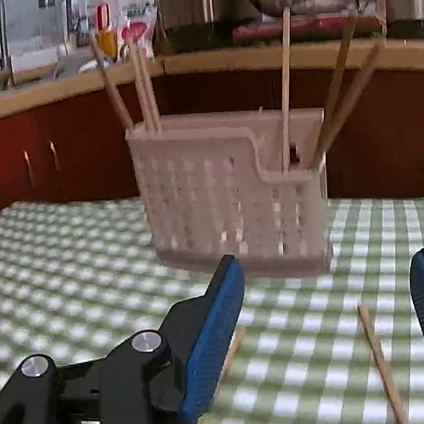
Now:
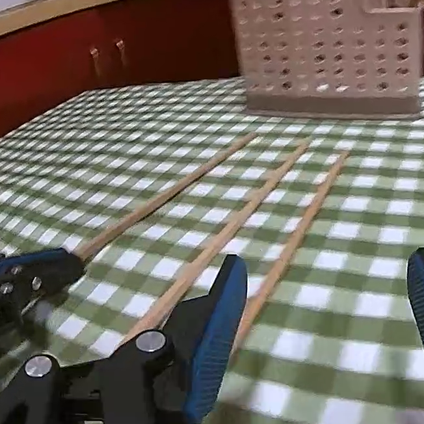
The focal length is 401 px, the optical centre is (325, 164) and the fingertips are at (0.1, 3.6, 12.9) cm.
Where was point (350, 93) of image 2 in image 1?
[251, 254]
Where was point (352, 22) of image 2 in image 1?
[248, 187]
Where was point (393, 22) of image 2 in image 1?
[288, 187]
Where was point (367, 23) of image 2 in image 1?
[263, 188]
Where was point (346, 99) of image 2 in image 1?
[248, 260]
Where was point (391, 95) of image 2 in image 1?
[292, 256]
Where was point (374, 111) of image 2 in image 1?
[278, 269]
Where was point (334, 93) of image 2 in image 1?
[236, 254]
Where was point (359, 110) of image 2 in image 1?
[263, 268]
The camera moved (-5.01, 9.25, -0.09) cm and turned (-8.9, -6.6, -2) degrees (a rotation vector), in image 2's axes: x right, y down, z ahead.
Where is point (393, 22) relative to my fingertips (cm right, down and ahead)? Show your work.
Match in image 1: (288, 187)
Lens distortion: too large to triangulate
Estimated depth ≈ 33.6 cm
Right of the camera ≈ 6.0 cm
Down from the camera ≈ -12.6 cm
From the fingertips = (right, down, depth) - fingertips = (6.0, -12.6, 33.6) - (0.1, 3.6, 12.9) = (5.9, -16.2, 20.7) cm
Between the fingers? no
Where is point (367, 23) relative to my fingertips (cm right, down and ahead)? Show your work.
Match in image 1: (263, 188)
Lens distortion: too large to triangulate
Estimated depth ≈ 33.9 cm
Right of the camera ≈ 3.7 cm
Down from the camera ≈ -12.5 cm
From the fingertips = (right, down, depth) - fingertips = (3.7, -12.5, 33.9) - (0.1, 3.6, 12.9) = (3.6, -16.1, 21.0) cm
Between the fingers? no
